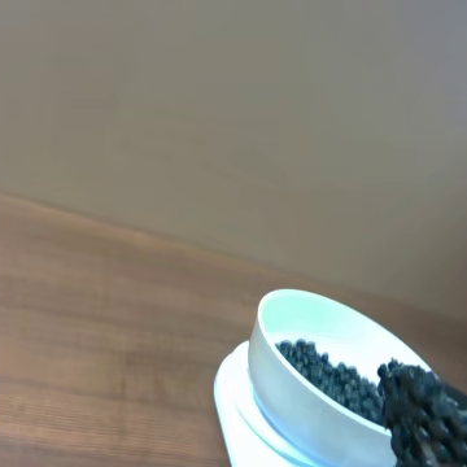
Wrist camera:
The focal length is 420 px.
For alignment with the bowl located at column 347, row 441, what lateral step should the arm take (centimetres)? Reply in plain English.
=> Lining my fingers up with the bowl located at column 347, row 441 takes a sideways move of 9.8cm to the right.
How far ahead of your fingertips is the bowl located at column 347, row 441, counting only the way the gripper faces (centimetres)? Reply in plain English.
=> The remaining forward travel before the fingers are even with the bowl located at column 347, row 441 is 11.5cm.
